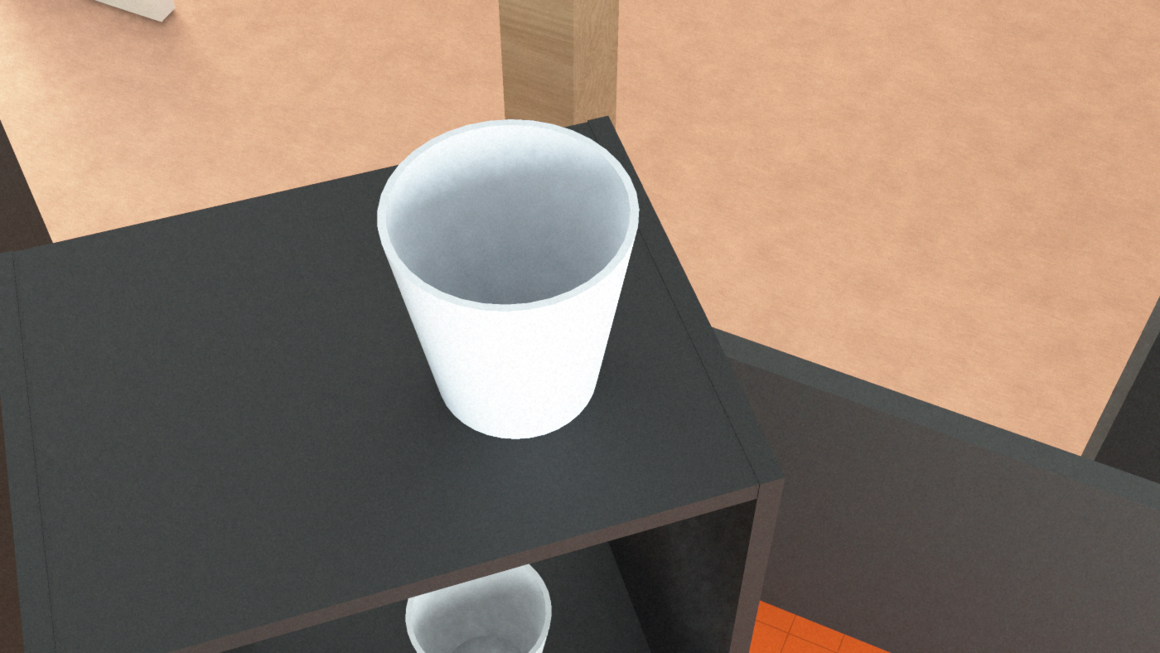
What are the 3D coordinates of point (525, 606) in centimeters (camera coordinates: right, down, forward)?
(-3.0, 15.5, 80.1)

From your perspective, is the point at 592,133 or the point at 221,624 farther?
the point at 592,133

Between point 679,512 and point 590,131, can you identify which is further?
point 590,131

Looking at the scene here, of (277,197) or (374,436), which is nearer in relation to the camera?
(374,436)

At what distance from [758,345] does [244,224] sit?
458 mm

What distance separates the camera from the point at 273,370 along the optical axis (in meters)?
0.577

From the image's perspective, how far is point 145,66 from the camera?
2716mm

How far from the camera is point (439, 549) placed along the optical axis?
52.6 centimetres

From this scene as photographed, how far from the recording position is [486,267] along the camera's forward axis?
1.877 feet

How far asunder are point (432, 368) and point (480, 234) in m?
0.057

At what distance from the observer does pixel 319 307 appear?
0.597 meters

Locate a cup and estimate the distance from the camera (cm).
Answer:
(505,249), 56.8 cm

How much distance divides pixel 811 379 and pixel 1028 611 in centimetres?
25.6

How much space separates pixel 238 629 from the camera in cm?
50.6

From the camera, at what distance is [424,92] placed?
267.2 centimetres

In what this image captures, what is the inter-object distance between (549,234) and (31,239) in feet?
2.903

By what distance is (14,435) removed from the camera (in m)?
0.557

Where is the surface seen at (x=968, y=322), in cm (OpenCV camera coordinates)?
(62.7, -0.6, 233.3)
